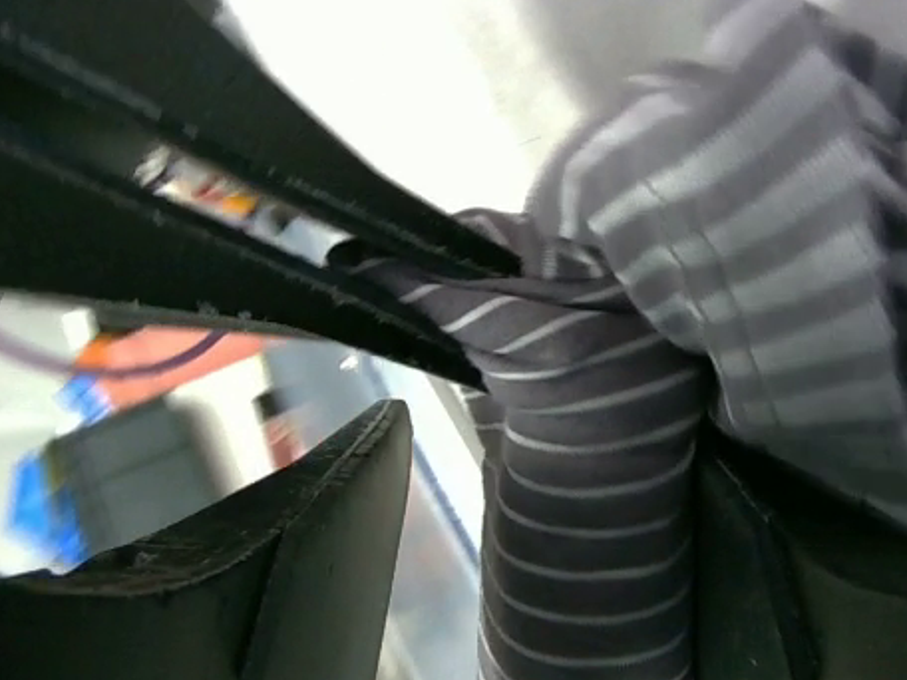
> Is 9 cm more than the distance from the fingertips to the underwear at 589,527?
yes
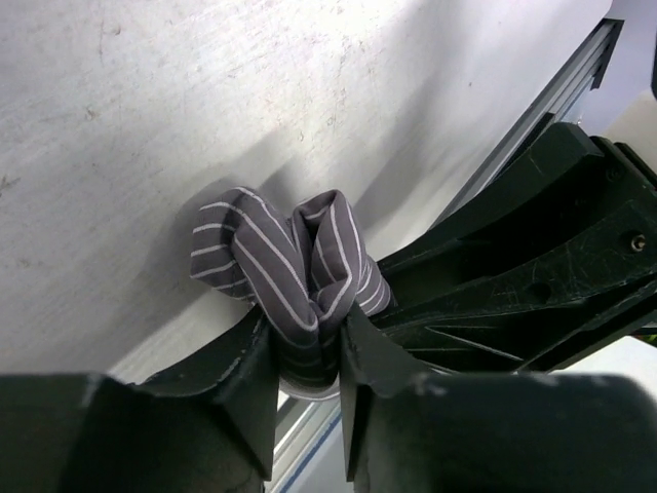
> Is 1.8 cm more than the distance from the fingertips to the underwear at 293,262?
no
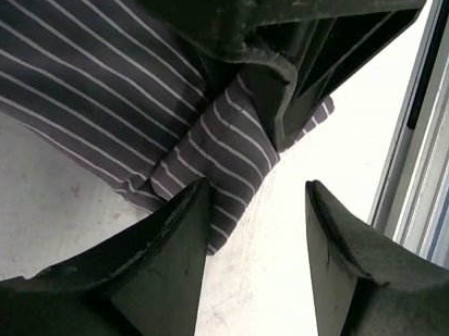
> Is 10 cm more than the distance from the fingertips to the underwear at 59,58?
yes
